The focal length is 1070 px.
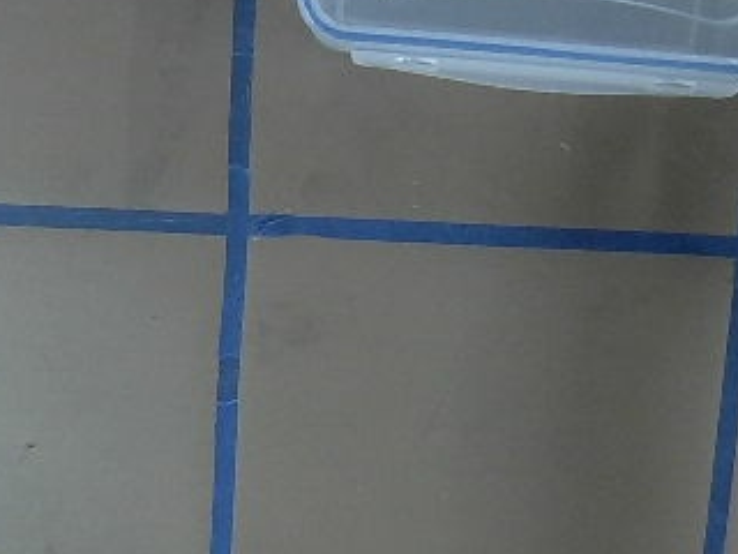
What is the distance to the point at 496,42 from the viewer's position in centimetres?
42.5

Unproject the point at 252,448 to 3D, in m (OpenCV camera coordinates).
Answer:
(-0.055, 0.081, 0.500)

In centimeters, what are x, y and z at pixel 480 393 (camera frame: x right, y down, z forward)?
(5.2, 5.5, 50.9)

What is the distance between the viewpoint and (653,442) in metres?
0.520

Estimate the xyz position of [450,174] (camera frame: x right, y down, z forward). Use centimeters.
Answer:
(3.7, -4.7, 50.2)

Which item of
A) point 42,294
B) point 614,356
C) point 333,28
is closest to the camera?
point 333,28

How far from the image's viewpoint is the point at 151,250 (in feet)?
1.602

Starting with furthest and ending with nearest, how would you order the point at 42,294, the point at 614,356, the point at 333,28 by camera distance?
1. the point at 614,356
2. the point at 42,294
3. the point at 333,28

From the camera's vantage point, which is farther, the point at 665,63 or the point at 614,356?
the point at 614,356

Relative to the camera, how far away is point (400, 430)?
0.507 metres

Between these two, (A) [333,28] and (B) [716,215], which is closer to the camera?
(A) [333,28]

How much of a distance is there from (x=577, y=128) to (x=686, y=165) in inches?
2.07

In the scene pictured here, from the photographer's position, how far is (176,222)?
0.489m

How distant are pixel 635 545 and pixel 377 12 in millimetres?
281

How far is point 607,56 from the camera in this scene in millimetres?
430

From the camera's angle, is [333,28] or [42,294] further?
[42,294]

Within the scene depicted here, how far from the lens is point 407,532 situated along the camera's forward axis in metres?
0.511

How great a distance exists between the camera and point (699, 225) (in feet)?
1.692

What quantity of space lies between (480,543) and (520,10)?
245 mm

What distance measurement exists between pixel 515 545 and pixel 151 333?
200mm

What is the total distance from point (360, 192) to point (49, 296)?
0.498 ft

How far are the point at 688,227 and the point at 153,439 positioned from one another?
0.872 ft

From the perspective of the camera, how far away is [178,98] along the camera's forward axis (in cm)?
48.5
